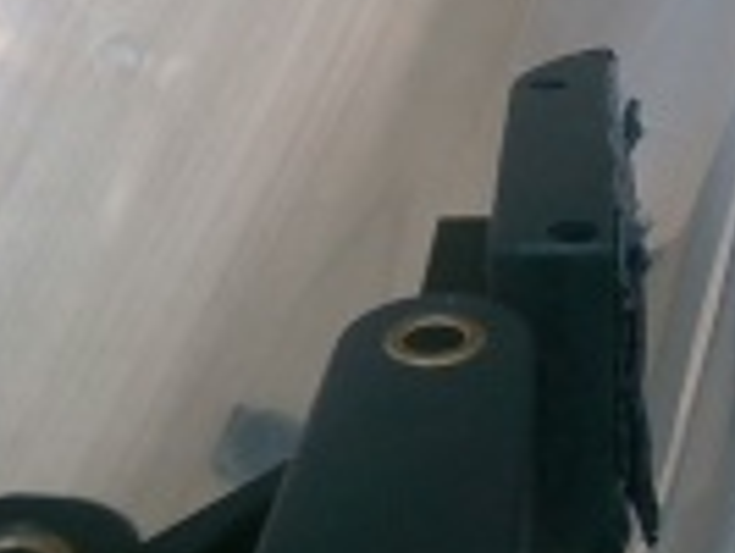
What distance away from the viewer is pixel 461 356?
7.4 centimetres

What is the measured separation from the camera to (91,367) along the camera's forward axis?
171 millimetres

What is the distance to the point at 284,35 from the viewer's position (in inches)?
7.17

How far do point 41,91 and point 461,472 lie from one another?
0.426 ft

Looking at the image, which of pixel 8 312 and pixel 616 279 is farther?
pixel 8 312

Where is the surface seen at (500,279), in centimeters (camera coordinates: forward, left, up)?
(8.0, -0.9, 0.0)

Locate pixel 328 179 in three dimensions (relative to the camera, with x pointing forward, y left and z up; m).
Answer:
(0.177, 0.005, 0.014)

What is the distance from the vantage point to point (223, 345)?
0.563ft

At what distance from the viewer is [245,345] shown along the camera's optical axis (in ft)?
0.563

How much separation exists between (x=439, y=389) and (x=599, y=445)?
0.049 ft

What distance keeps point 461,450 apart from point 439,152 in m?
0.116

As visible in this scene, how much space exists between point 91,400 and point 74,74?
0.046 metres

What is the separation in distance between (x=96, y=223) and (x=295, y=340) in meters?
0.031

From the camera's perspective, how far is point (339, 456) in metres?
0.067

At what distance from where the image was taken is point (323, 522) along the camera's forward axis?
63 mm

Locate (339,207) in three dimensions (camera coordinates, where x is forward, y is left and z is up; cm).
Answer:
(17.7, 0.3, 1.0)

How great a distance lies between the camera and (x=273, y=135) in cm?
17.9

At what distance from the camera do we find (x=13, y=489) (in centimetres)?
16.7

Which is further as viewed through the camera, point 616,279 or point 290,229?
point 290,229

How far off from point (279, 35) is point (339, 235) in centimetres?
3.2
